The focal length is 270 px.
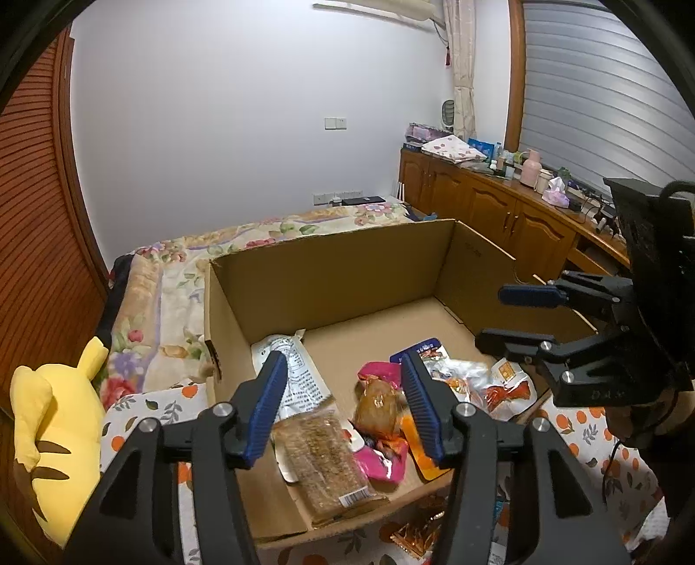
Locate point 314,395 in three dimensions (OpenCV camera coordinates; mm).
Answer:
(-31, 107, 235)

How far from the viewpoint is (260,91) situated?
1.376 meters

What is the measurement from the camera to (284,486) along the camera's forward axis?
0.535ft

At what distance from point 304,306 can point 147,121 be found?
6.049ft

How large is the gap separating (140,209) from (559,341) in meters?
2.171

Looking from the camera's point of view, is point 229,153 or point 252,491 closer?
point 252,491

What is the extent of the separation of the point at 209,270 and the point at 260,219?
185.6cm

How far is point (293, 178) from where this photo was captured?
1.860 meters

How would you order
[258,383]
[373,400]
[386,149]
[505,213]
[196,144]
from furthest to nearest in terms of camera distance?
[386,149] > [196,144] > [505,213] > [373,400] > [258,383]

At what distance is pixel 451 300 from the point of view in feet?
1.182

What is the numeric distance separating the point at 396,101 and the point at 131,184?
6.820 feet

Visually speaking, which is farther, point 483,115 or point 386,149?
point 386,149

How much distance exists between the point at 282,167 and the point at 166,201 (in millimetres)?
878

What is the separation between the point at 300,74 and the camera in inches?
55.10

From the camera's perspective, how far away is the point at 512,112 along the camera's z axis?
132.7 cm

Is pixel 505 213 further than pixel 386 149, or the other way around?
pixel 386 149

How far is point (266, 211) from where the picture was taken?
1.916 m

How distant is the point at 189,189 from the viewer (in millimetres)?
1546

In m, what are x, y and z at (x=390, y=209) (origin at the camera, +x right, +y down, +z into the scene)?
(0.233, -0.397, 1.398)

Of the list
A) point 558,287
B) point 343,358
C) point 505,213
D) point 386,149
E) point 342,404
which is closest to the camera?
point 558,287

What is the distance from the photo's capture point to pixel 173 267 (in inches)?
34.75

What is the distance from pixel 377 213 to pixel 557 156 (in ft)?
4.293

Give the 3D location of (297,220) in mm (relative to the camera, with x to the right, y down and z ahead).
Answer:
(-240, -301, 1252)
